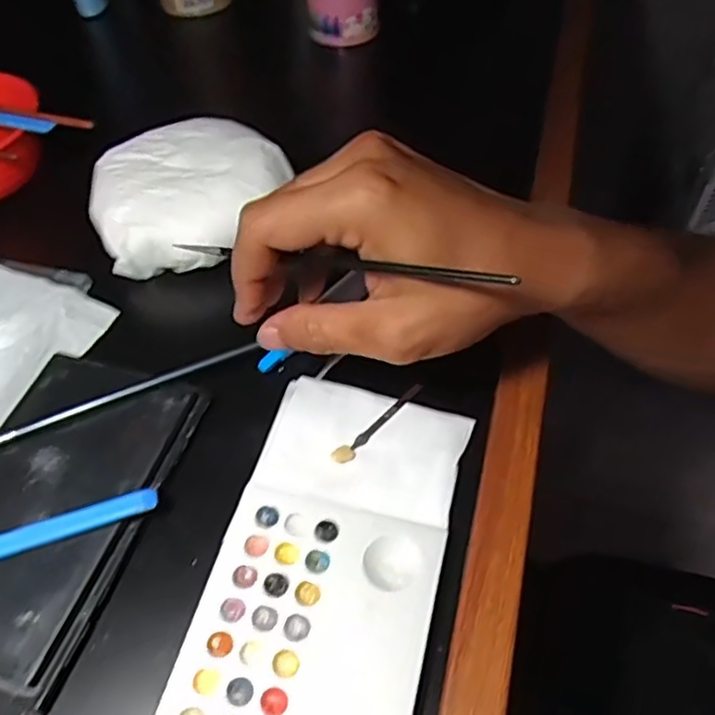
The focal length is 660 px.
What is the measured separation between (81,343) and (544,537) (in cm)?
90.5

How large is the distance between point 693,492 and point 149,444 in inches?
39.19

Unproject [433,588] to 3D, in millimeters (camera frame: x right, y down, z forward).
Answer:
(31, 96, 273)

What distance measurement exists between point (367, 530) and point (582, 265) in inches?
5.66

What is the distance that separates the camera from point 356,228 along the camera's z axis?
244 mm

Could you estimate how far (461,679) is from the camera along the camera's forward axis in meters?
0.26

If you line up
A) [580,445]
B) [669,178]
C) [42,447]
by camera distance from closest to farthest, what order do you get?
[42,447], [580,445], [669,178]

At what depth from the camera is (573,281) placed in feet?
0.88

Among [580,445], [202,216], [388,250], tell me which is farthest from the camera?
[580,445]

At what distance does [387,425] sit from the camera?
330 millimetres

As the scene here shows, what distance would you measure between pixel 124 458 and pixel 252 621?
0.10 metres

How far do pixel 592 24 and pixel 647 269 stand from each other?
81.8 centimetres

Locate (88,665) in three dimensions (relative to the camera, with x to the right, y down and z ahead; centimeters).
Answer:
(-11.0, 12.6, 26.8)

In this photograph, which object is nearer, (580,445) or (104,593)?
(104,593)

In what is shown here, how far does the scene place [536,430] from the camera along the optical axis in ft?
1.07

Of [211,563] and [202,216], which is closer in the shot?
[211,563]

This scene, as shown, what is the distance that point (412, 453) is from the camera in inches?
12.54

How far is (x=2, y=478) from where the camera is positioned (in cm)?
30.8

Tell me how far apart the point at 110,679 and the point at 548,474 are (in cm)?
92.0

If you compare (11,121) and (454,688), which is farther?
(11,121)

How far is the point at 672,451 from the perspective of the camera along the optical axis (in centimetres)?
105.3

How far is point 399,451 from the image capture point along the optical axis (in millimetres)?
320

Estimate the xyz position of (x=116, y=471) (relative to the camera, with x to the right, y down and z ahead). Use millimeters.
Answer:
(-113, 54, 310)
